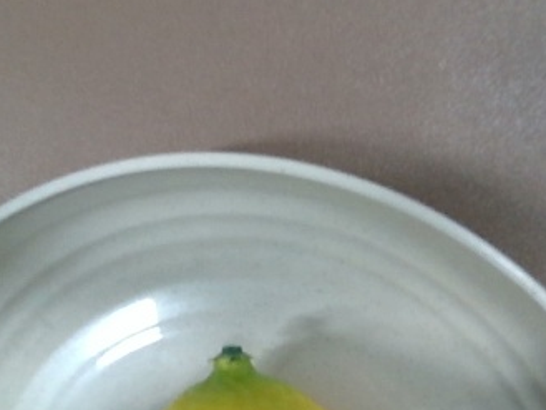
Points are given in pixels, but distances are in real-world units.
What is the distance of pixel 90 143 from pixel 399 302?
8.7cm

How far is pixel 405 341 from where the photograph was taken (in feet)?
0.484

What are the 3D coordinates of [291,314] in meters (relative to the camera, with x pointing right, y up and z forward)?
(0.004, -0.026, 0.153)

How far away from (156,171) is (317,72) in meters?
0.045

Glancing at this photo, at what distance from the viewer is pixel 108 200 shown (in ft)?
0.469

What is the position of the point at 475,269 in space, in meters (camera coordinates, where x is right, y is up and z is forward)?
(0.045, -0.014, 0.140)

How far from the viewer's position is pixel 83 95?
16.6 cm

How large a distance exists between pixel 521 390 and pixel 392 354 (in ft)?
0.100

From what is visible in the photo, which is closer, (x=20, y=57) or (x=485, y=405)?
(x=485, y=405)

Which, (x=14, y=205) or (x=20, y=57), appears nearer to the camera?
(x=14, y=205)

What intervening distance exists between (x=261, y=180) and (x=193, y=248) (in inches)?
0.99

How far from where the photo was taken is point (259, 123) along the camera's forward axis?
157 mm

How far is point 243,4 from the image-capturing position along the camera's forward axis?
15.6 centimetres

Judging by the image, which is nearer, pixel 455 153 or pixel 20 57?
pixel 455 153

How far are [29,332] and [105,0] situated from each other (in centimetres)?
8.4

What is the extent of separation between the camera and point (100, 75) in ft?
0.541

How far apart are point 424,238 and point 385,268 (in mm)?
11

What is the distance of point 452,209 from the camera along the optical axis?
0.487 ft

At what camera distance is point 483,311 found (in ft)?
0.464

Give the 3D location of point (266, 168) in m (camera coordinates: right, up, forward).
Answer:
(-0.001, 0.007, 0.135)

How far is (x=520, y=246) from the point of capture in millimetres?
145
